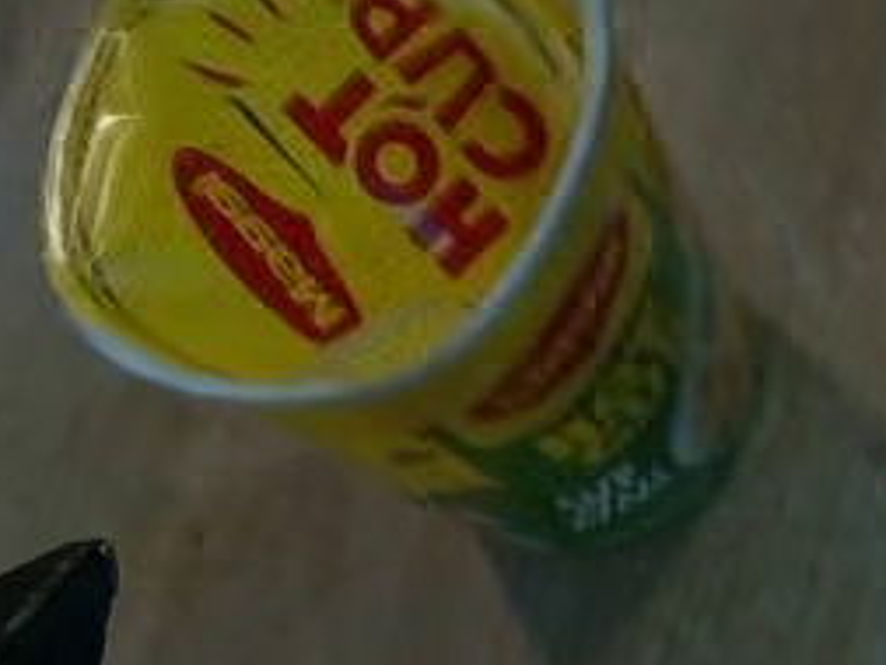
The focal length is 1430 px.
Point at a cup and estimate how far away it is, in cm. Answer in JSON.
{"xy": [376, 211], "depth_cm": 18.8}
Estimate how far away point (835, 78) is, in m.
0.26
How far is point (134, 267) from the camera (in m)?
0.18
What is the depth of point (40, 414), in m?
0.32
